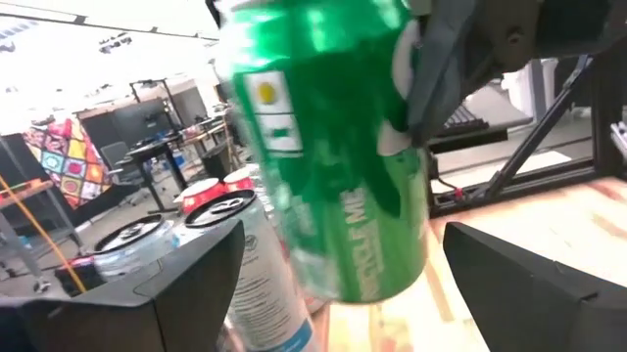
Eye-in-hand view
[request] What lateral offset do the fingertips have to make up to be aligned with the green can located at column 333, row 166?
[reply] 0.5 cm left
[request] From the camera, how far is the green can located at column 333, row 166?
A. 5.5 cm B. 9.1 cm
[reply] B
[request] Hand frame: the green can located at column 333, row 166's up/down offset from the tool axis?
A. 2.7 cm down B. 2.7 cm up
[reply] B
